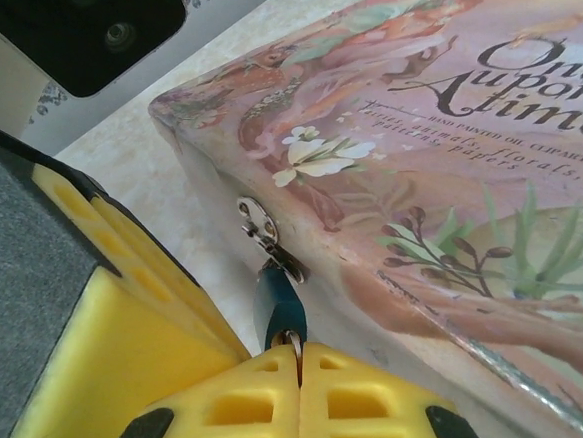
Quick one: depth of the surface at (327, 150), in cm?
about 12.9 centimeters
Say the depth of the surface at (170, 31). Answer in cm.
about 12.2 centimeters
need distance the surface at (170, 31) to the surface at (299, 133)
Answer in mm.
about 53 millimeters
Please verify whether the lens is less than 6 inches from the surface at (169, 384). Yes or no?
yes
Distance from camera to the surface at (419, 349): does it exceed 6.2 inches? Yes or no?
no
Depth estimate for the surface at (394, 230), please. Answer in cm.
about 9.5 centimeters
